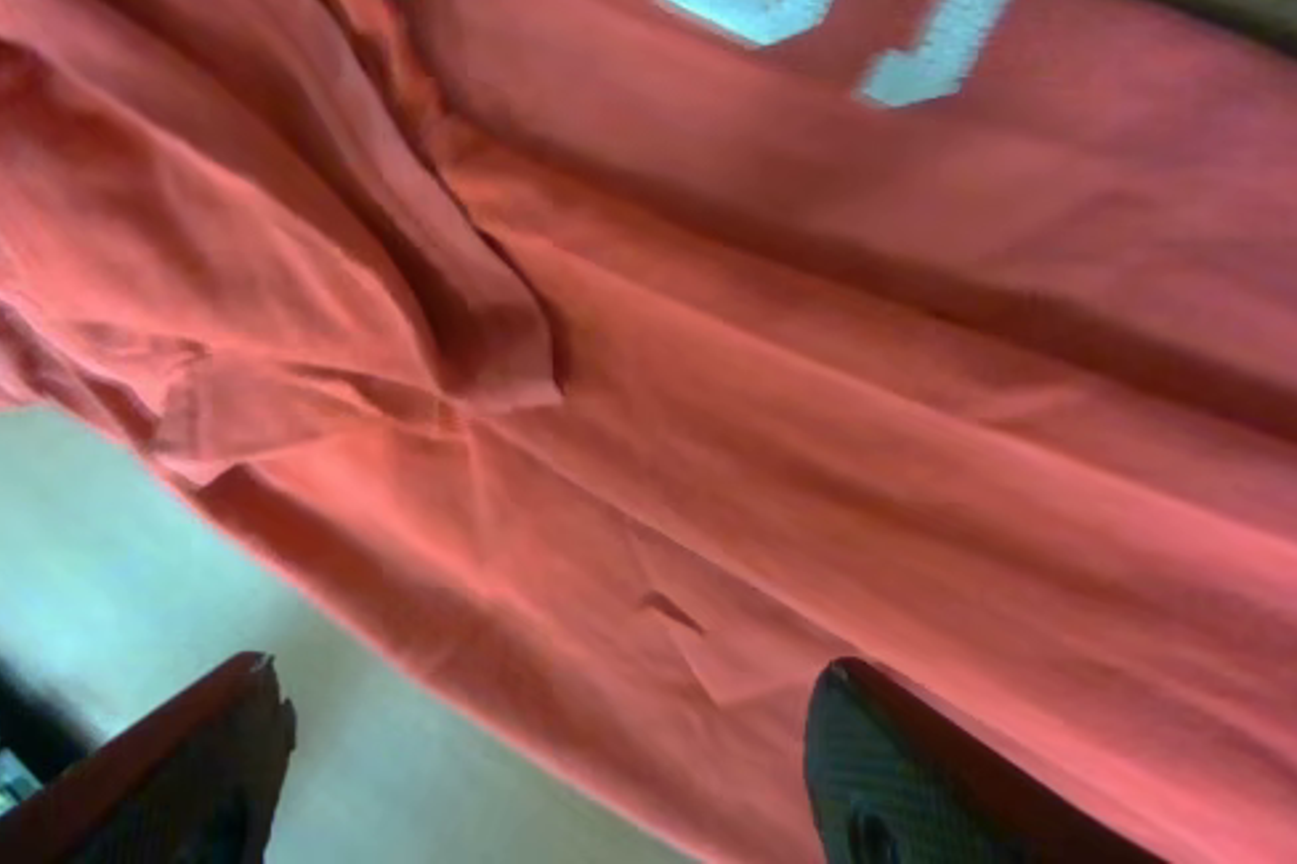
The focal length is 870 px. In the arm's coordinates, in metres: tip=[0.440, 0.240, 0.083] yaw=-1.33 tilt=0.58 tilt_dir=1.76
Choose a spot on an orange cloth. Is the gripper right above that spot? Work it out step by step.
Orange cloth: at (697, 376)
Spot straight below the gripper: (764, 461)
Gap right in the picture ~ -0.013 m
Gap up in the picture ~ 0.013 m
Picture right, in the arm's axes = (cos(yaw), sin(yaw)) = (cos(-1.33), sin(-1.33)) = (0.238, -0.971)
Picture up, in the arm's axes = (-sin(yaw), cos(yaw)) = (0.971, 0.238)
Move = gap right * picture right + gap up * picture up = -0.013 * (0.238, -0.971) + 0.013 * (0.971, 0.238) = (0.010, 0.016) m
New position = tip + move = (0.440, 0.240) + (0.010, 0.016) = (0.450, 0.256) m
Distance to move = sqrt(0.010**2 + 0.016**2) = 0.019 m
Lined up (within 0.02 m)? 0.019 < 0.02, so yes
